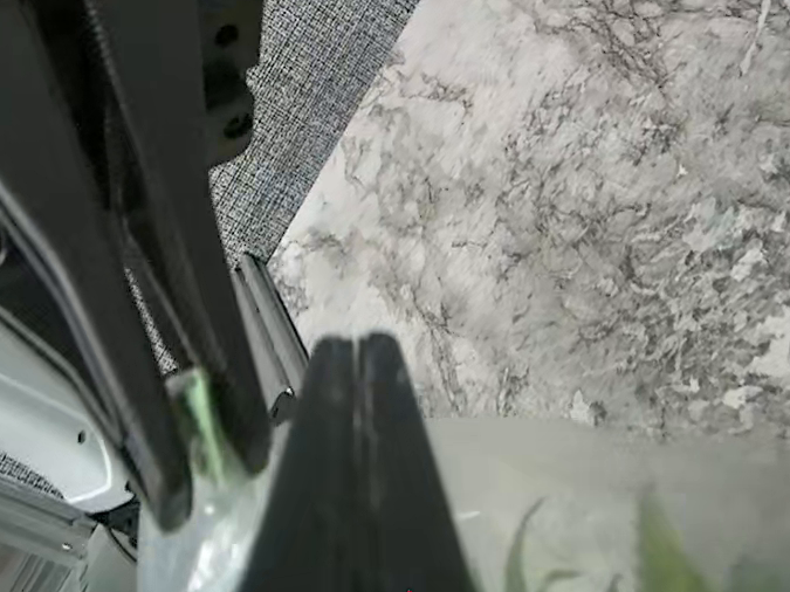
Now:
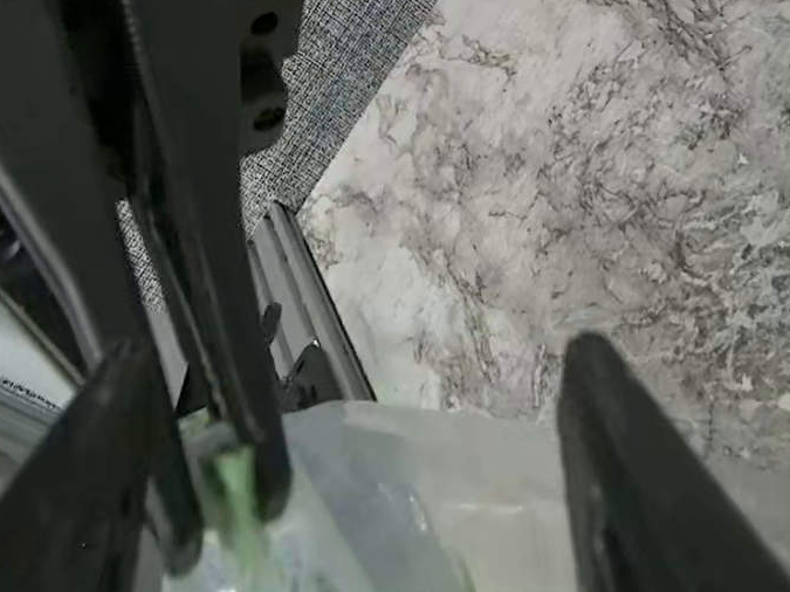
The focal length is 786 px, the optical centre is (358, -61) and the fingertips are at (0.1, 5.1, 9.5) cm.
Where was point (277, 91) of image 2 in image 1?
[243, 100]
